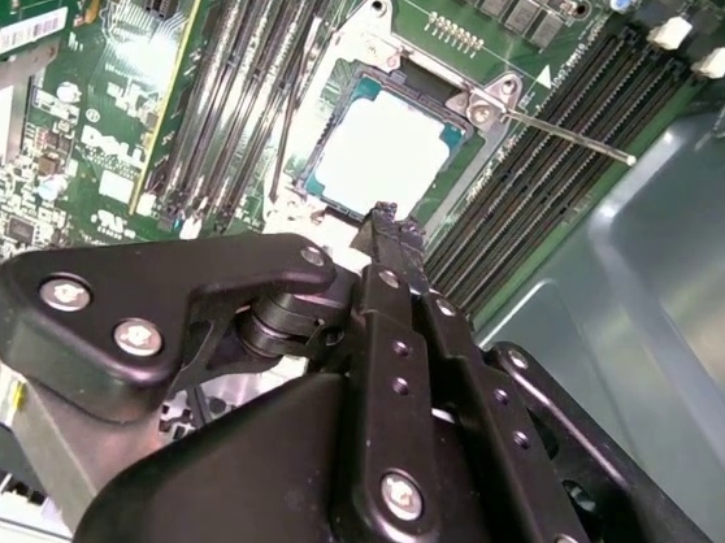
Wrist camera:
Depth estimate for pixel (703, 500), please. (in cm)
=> Pixel (703, 500) sits about 14 cm away.
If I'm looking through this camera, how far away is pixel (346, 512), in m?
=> Roughly 0.06 m from the viewpoint.
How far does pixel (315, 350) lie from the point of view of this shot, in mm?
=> It's roughly 114 mm from the lens.
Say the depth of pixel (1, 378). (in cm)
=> That's 7 cm.
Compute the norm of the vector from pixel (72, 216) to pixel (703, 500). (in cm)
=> Around 26 cm.
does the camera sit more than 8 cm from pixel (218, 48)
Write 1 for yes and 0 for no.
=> 1
